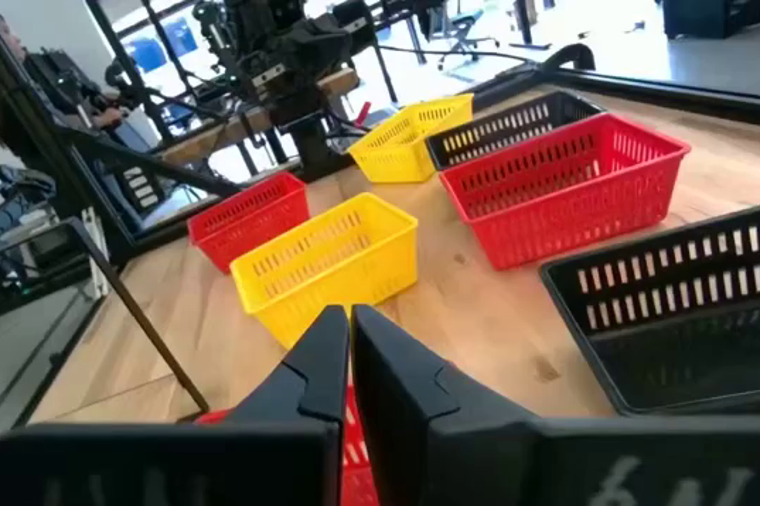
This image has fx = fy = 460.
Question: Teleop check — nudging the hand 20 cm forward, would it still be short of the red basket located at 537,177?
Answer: Yes.

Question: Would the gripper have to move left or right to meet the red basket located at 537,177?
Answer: Right.

